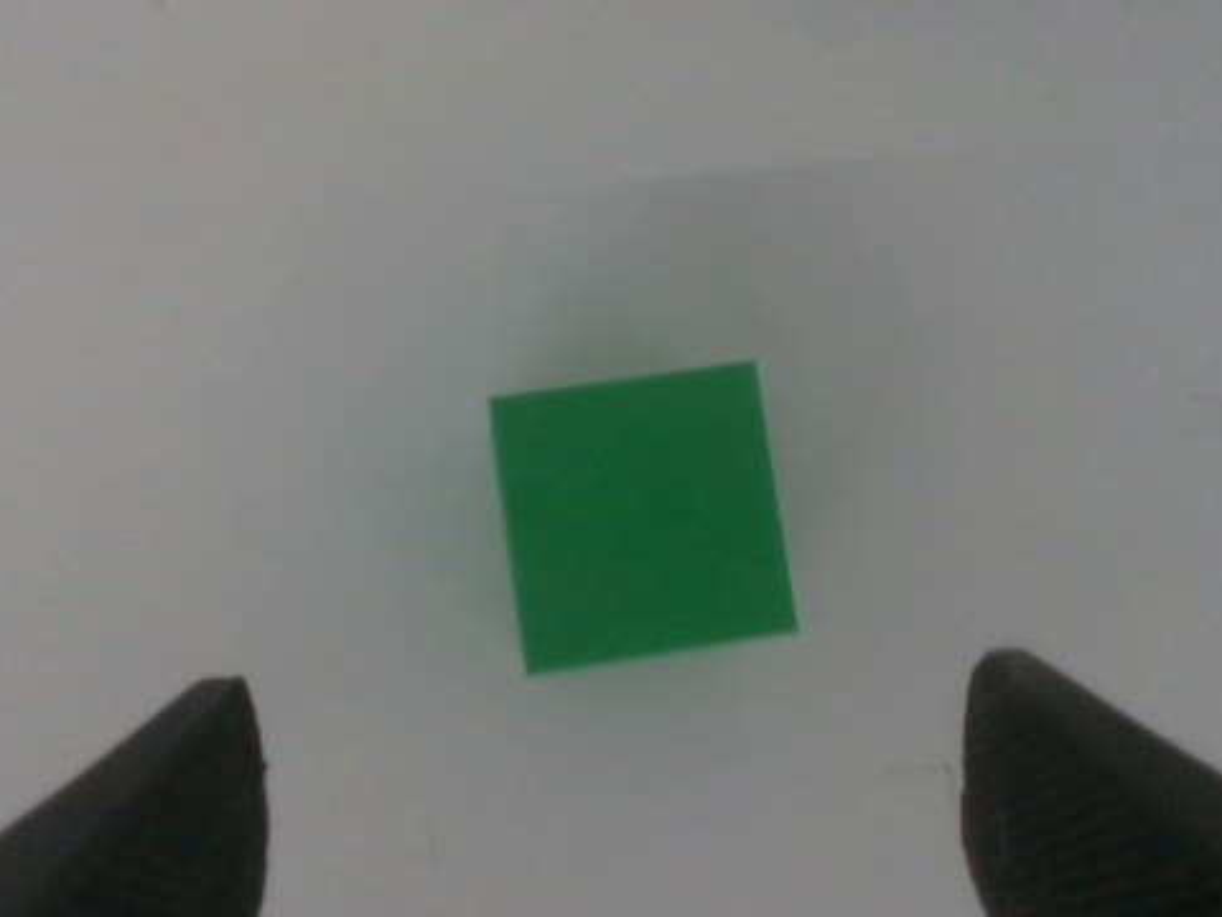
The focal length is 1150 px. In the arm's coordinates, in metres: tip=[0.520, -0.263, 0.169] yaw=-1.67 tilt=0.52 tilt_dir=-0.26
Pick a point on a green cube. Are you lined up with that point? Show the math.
Green cube: pixel (635, 480)
Going straight down, the gripper lands at: (568, 676)
Gap right in the picture ~ 0.010 m
Gap up in the picture ~ 0.036 m
Picture right, in the arm's axes = (cos(yaw), sin(yaw)) = (cos(-1.67), sin(-1.67)) = (-0.099, -0.995)
Picture up, in the arm's axes = (-sin(yaw), cos(yaw)) = (0.995, -0.099)
Move = gap right * picture right + gap up * picture up = 0.010 * (-0.099, -0.995) + 0.036 * (0.995, -0.099) = (0.035, -0.014) m
Target = tip + move = (0.520, -0.263) + (0.035, -0.014) = (0.555, -0.277) m
Distance to move = sqrt(0.035**2 + (-0.014)**2) = 0.038 m
Lined up (within 0.02 m)? 0.038 >= 0.02, so no
